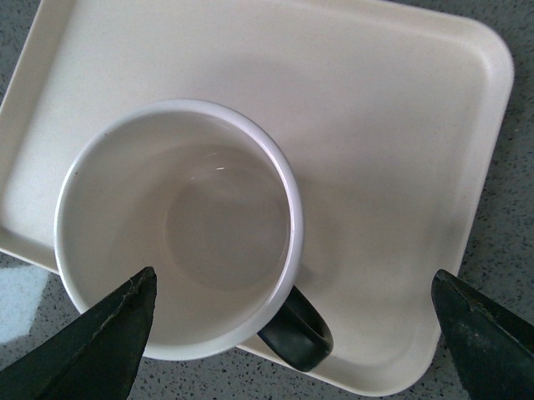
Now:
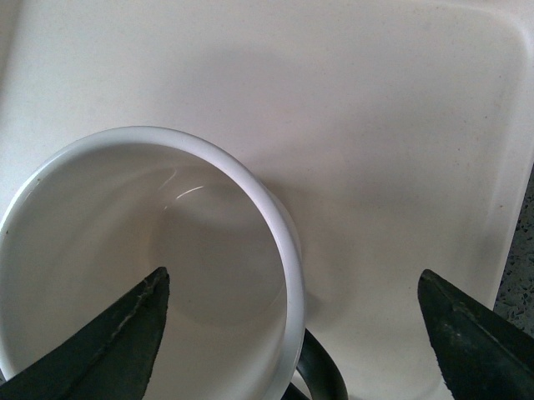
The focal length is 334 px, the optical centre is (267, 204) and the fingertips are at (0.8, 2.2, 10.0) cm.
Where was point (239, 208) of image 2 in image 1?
[247, 187]
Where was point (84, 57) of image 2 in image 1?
[122, 57]
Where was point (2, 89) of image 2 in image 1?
[47, 80]
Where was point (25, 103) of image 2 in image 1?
[67, 93]
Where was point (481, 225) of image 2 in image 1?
[449, 212]
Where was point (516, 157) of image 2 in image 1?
[477, 158]
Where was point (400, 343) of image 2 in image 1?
[378, 312]
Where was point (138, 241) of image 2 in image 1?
[159, 208]
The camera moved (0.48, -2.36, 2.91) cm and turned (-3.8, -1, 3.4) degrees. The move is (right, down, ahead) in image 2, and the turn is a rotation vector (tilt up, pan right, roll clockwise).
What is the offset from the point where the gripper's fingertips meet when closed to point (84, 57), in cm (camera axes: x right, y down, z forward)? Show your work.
Same point in image 1: (122, 57)
Lens distortion: small
With the camera's turn undone = (122, 57) rotated by (3.8, 1, -3.4) degrees = (115, 40)
Parallax in x = 115 - 84 = 31 px
Pixels from centre = 115 - 267 = -152 px
Depth = (focal length × move right - pixels from centre × move ahead) / parallax = (334 × 0.48 - (-152) × 2.91) / 31 = (160.32 - (-442.32)) / 31 = 602.64 / 31 = 19.4 cm
Right of the camera ≈ -10.8 cm
Down from the camera ≈ -8.7 cm
Offset = (right, down, depth) - fingertips = (-10.8, -8.7, 19.4) - (0.8, 2.2, 10.0) = (-11.6, -10.9, 9.4) cm
Between the fingers? no
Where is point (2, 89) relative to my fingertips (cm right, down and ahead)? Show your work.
Same point in image 1: (47, 80)
Lens distortion: small
With the camera's turn undone = (47, 80) rotated by (3.8, 1, -3.4) degrees = (42, 69)
Parallax in x = 42 - 2 = 40 px
Pixels from centre = 42 - 267 = -225 px
Depth = (focal length × move right - pixels from centre × move ahead) / parallax = (334 × 0.48 - (-225) × 2.91) / 40 = (160.32 - (-654.75)) / 40 = 815.07 / 40 = 20.4 cm
Right of the camera ≈ -16.4 cm
Down from the camera ≈ -7.1 cm
Offset = (right, down, depth) - fingertips = (-16.4, -7.1, 20.4) - (0.8, 2.2, 10.0) = (-17.2, -9.3, 10.4) cm
Between the fingers? no
